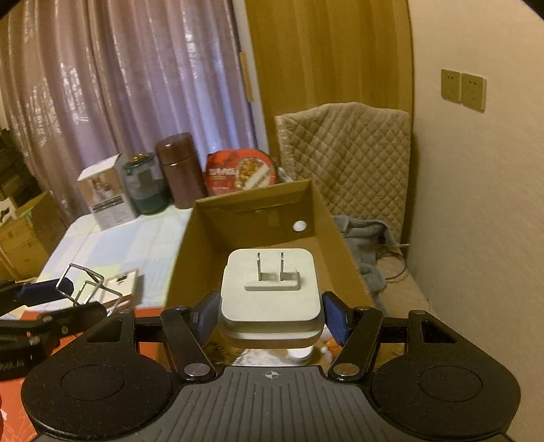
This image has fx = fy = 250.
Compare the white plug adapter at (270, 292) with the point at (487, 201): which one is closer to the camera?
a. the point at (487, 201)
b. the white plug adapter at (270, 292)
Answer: b
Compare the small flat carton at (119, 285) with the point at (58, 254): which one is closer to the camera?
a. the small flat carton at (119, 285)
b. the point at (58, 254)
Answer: a
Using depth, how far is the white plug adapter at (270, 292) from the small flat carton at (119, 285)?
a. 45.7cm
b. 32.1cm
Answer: a
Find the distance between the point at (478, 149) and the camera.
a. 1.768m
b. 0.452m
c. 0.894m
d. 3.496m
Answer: b
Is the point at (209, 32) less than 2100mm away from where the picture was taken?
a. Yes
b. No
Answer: a
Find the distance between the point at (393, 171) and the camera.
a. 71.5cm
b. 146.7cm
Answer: a
